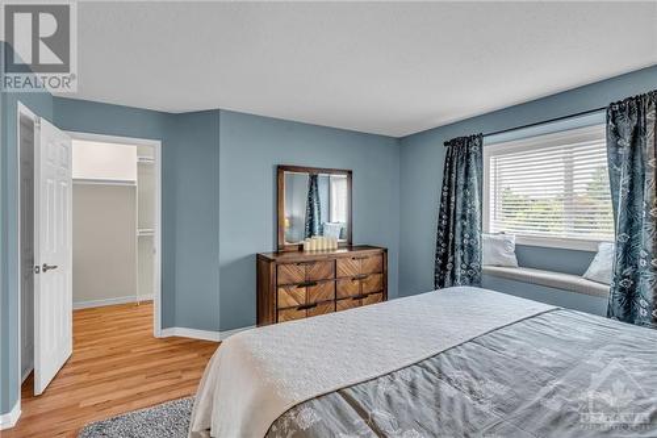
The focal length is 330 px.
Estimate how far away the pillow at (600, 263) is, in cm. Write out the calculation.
Endpoints: (604, 242), (604, 284)
True span ≈ 34.7 cm
Apparent span = 284 - 242 = 42 px
Distance from the camera = focal length · true span / apparent span = 330 · 34.7 / 42 = 272.6 cm
